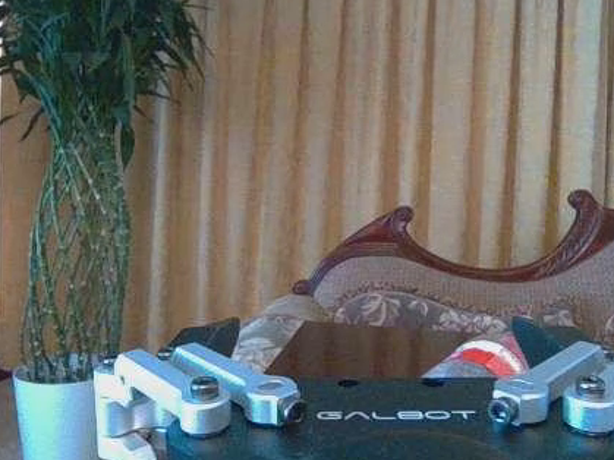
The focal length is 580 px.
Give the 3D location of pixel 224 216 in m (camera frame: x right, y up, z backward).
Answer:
(-0.344, 0.063, -2.489)

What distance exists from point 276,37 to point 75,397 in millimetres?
1534

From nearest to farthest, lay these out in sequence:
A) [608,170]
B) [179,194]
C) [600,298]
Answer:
[600,298], [608,170], [179,194]

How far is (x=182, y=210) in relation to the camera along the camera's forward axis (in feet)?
8.234

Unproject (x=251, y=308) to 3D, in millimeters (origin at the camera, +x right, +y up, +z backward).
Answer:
(-231, -329, -2497)

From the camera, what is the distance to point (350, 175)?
2.392m

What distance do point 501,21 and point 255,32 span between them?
1.011m

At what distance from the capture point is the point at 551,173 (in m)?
2.209

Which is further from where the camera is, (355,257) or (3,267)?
(3,267)

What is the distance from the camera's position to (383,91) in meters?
2.309

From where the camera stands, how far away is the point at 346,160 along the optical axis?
239.1 centimetres

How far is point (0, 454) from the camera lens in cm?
205.4

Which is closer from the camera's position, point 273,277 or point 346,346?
point 346,346

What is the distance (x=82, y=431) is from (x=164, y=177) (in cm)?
105.8

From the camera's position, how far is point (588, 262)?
172.7 cm

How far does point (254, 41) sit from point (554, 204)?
1395 mm

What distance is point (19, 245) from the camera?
8.421 feet

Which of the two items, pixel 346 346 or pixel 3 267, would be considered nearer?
pixel 346 346

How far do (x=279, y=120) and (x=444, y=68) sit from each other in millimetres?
716

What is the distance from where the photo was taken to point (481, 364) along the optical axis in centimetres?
37.8

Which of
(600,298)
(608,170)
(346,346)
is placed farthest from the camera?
(608,170)

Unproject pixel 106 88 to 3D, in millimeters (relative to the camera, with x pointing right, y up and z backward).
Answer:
(-614, 437, -1792)

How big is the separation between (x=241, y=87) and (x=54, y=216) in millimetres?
963
